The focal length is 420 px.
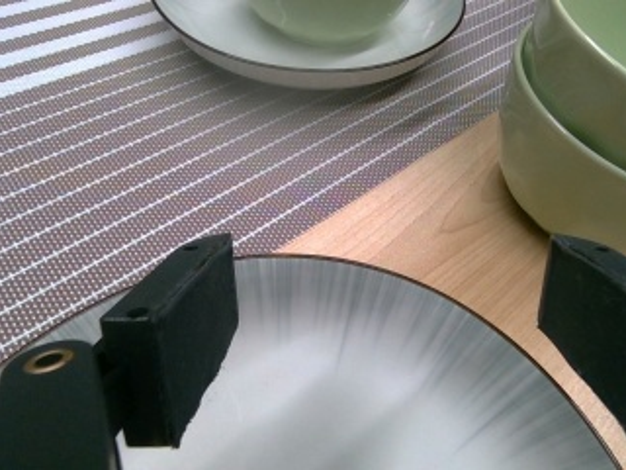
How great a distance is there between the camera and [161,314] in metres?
0.068

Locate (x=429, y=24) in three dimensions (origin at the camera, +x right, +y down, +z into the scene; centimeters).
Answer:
(7.1, -12.8, 25.3)

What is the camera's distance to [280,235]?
0.182 meters

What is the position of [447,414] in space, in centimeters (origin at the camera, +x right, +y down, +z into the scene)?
(4.1, 5.5, 12.6)

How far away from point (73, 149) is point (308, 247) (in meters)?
0.119

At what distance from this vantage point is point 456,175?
20.7 cm

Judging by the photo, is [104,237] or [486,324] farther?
[104,237]

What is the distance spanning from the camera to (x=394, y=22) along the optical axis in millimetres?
264

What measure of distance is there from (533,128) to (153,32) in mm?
221

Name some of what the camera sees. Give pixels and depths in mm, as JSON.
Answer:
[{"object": "grey plate", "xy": [364, 390], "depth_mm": 135}]

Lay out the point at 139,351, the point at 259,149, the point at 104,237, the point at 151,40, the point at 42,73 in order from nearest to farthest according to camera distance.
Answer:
the point at 139,351
the point at 104,237
the point at 259,149
the point at 42,73
the point at 151,40

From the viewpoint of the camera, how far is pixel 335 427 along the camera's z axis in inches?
5.25

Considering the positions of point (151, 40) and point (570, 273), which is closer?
point (570, 273)

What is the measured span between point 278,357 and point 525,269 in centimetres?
11.4

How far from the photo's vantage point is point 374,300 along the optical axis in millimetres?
131

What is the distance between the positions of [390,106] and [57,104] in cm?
17.0

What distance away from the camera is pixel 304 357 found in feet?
0.454

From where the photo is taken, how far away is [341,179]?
0.202 metres
